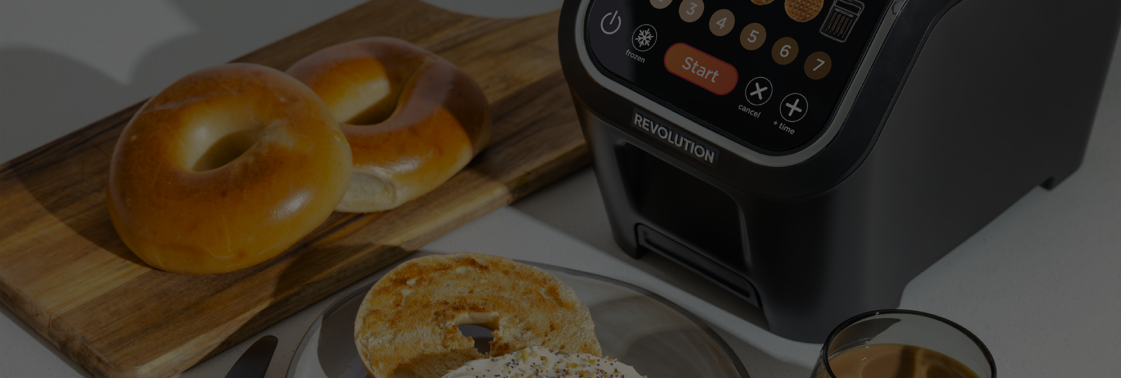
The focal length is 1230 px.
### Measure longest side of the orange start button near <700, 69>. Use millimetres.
Approx. 27 millimetres

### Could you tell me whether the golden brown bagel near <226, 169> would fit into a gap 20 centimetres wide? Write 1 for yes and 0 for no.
1

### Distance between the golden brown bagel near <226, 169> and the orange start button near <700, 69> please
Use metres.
Approx. 0.211 metres

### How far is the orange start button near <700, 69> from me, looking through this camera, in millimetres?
Approx. 445 millimetres

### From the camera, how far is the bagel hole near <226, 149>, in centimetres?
Approx. 55.7 centimetres

